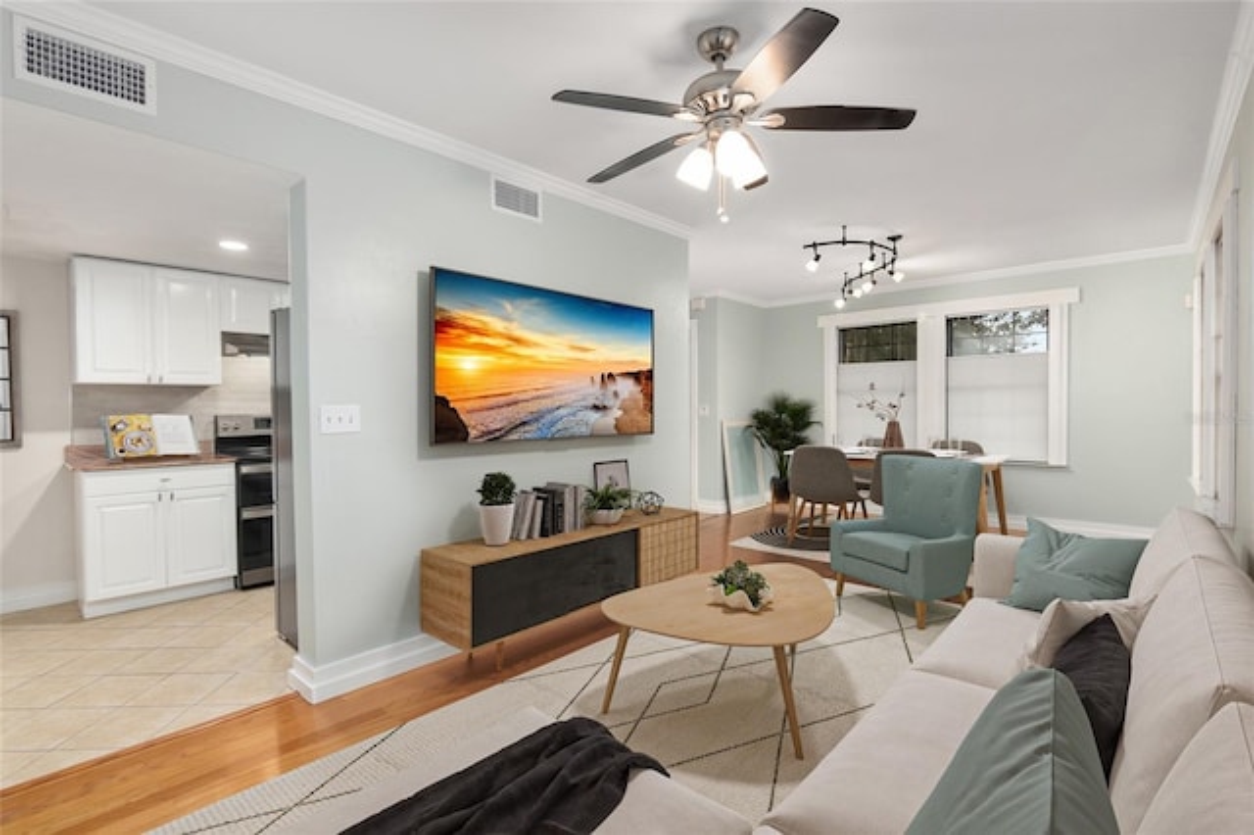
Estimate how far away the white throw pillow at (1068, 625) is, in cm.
152.2
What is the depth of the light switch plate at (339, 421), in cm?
269.5
